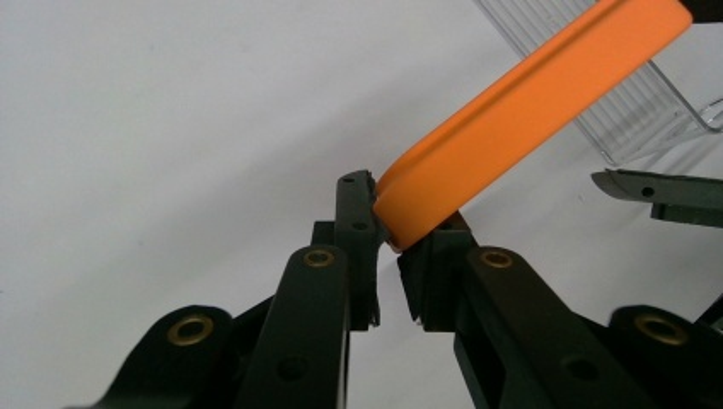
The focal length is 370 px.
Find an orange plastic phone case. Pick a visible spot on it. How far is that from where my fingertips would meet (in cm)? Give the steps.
Where the fingertips would meet: at (394, 211), depth ≈ 11.2 cm
Orange plastic phone case: at (621, 31), depth ≈ 8.1 cm
Ahead = object depth - fingertip depth = 8.1 - 11.2 = -3.1 cm
Right of the fingertips ≈ 4.8 cm
Down from the fingertips ≈ -4.0 cm
Distance = √(ahead² + right² + down²) = √((-3.1)² + 4.8² + (-4.0)²) = 7.0 cm
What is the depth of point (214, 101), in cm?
25.9
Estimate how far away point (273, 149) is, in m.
0.258
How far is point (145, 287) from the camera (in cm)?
22.9
